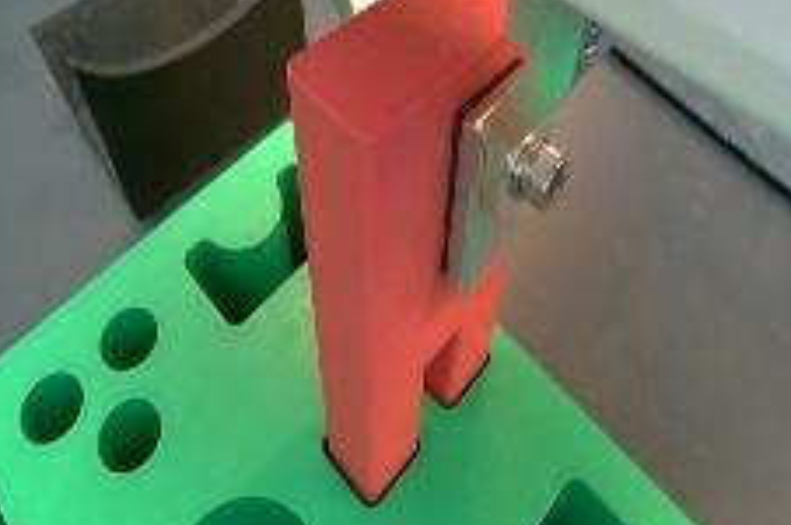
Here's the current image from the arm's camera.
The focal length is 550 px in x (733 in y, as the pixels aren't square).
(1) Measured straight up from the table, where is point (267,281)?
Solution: 3.0 centimetres
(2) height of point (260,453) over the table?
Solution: 4.9 centimetres
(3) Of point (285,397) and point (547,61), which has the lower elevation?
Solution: point (285,397)
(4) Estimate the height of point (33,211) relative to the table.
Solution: 0.0 centimetres
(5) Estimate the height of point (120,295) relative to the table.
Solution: 4.9 centimetres
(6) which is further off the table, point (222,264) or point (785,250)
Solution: point (222,264)
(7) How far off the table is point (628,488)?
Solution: 4.9 centimetres
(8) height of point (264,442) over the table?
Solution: 4.9 centimetres
